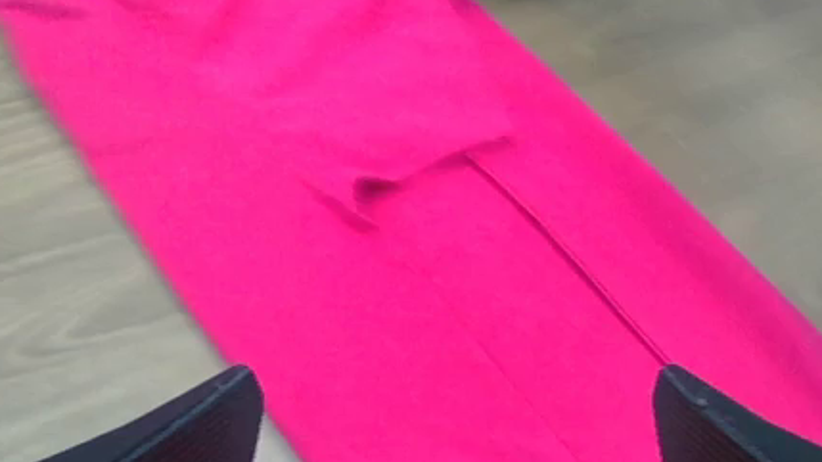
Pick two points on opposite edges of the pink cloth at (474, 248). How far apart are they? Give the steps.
Actual span ≈ 25.4 cm
Edge pixels: (278, 422), (609, 130)
Apparent span = √((609 - 278)² + (422 - 130)²) = 441 px
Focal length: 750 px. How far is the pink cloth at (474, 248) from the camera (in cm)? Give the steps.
Depth = focal length · actual span / apparent span = 750 · 25.4 / 441 = 43.2 cm
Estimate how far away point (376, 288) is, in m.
0.398
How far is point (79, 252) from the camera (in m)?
0.397
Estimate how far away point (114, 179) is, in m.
0.408
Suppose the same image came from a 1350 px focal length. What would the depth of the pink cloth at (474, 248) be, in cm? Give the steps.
Depth = focal length · actual span / apparent span = 1350 · 25.4 / 441 = 77.8 cm
